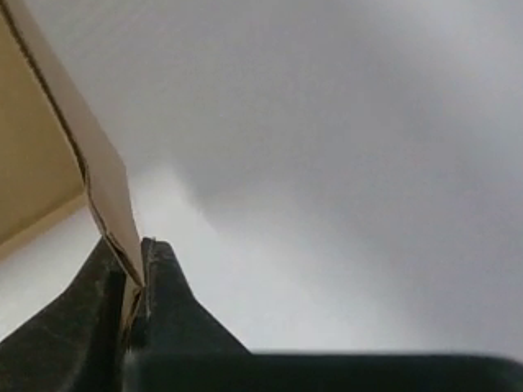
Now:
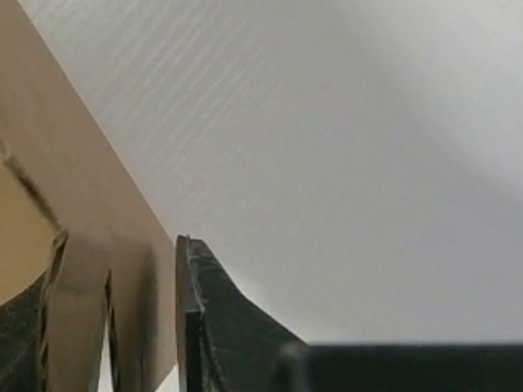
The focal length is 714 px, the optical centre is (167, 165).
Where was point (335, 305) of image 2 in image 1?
hidden
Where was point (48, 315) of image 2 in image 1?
on the gripper
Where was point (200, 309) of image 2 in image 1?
on the gripper
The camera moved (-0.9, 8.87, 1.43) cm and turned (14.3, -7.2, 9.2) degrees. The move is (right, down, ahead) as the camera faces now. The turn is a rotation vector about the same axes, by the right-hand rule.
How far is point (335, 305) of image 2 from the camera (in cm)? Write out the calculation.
Match in image 1: hidden, so can't triangulate
Depth by eye ≈ 24.5 cm
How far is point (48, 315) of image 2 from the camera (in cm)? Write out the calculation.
Match in image 1: it moves with the camera, so can't triangulate
Depth by eye ≈ 10.2 cm
